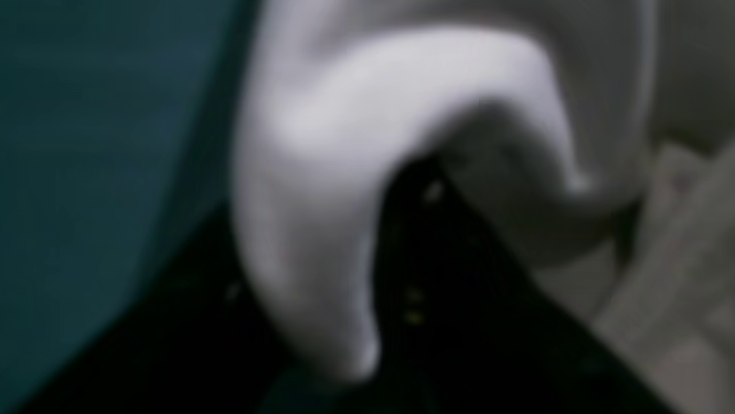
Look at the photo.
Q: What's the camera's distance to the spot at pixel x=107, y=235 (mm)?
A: 124 millimeters.
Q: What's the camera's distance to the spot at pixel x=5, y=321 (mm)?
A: 121 millimeters.
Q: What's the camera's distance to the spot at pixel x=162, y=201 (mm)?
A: 126 millimeters.
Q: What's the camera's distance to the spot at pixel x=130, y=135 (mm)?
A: 123 millimeters.
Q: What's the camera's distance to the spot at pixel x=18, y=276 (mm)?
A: 121 millimeters.
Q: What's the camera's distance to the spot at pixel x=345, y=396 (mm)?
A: 138 millimeters.
